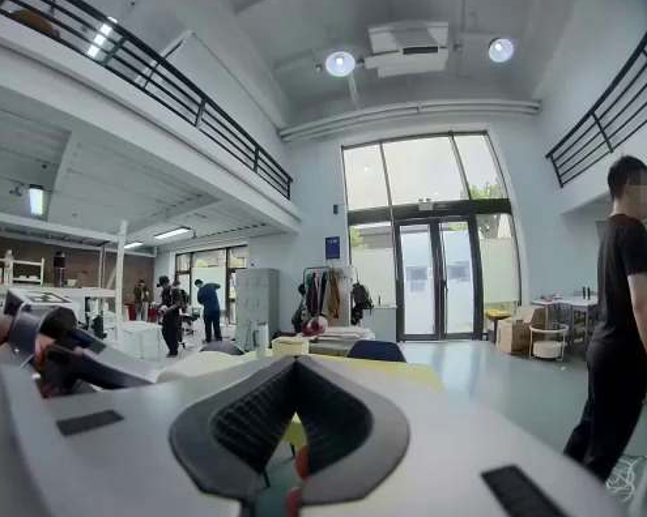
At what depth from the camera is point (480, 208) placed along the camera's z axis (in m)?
3.530

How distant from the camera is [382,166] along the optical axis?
4270mm

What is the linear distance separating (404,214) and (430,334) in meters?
2.471

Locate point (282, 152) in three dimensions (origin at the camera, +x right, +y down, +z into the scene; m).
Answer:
(-0.947, -2.628, 4.443)

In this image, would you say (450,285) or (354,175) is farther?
(354,175)

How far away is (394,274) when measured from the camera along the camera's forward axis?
12.891 feet

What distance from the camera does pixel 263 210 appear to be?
3.056m

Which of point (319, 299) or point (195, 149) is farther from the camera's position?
point (319, 299)

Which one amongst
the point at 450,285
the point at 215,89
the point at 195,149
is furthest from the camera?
the point at 450,285

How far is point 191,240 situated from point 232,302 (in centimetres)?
226.7

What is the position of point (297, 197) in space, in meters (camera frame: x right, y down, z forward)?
(-0.589, -1.413, 4.430)

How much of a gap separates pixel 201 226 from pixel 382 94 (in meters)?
5.347

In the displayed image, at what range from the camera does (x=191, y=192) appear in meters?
2.596

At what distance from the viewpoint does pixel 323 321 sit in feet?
9.755

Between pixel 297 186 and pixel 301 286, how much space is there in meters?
2.366

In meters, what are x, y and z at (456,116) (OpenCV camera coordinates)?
(3.097, -3.189, 3.555)

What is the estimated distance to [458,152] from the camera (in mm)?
3773

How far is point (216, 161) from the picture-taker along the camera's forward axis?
205.0 centimetres

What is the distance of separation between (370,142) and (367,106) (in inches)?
34.01

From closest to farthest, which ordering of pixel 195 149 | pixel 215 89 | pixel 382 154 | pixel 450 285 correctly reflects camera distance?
pixel 195 149 → pixel 215 89 → pixel 450 285 → pixel 382 154

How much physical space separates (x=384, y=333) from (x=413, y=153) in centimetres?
393.2

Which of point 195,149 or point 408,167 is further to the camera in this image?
point 408,167

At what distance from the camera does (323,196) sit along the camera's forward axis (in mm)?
4258
